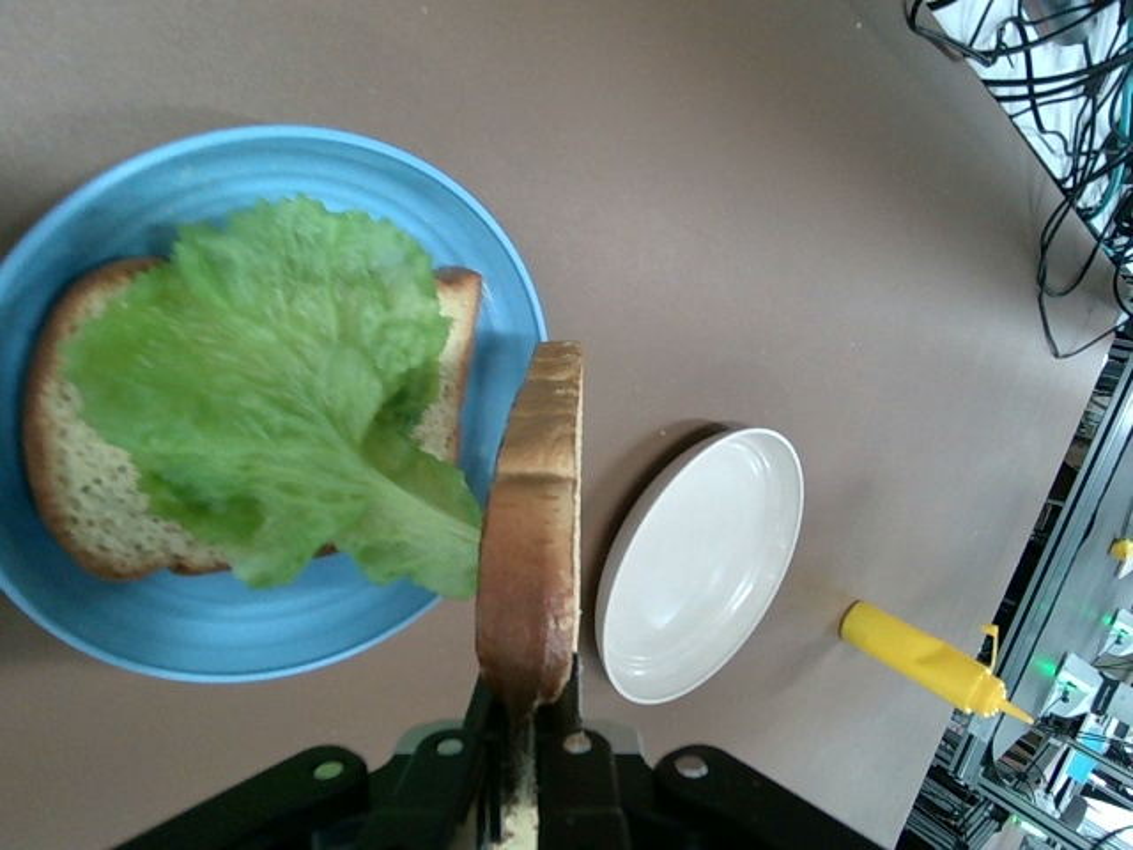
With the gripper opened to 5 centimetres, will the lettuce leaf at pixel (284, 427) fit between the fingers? no
